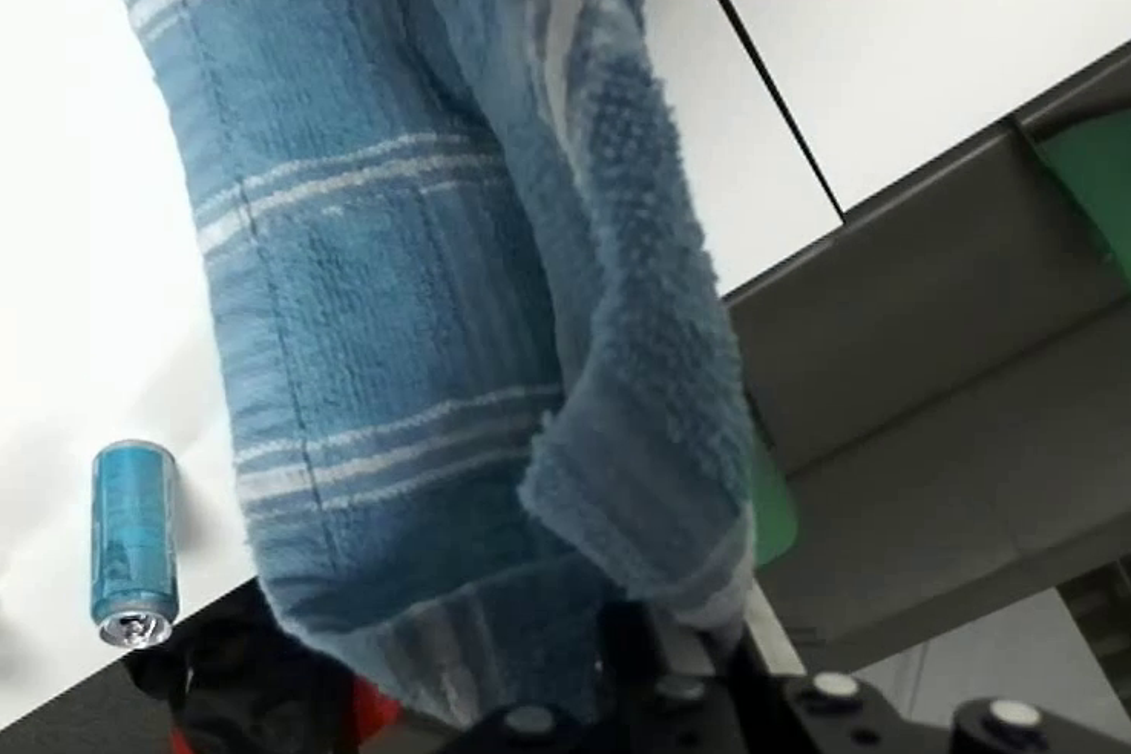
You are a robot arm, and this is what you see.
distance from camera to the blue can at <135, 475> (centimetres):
85.3
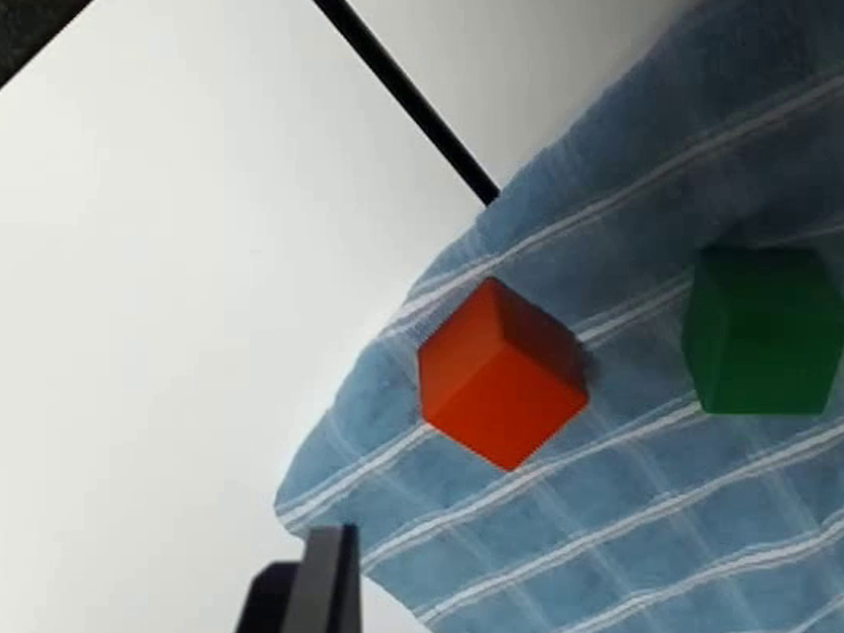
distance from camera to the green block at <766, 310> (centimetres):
41.7
